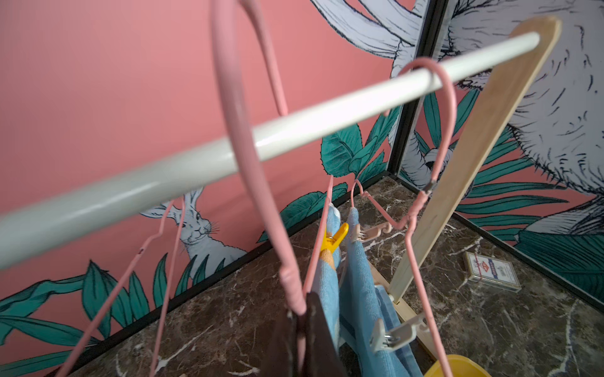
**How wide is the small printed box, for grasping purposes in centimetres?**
6.1 cm

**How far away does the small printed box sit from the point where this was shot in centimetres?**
Somewhere near 45.9 cm.

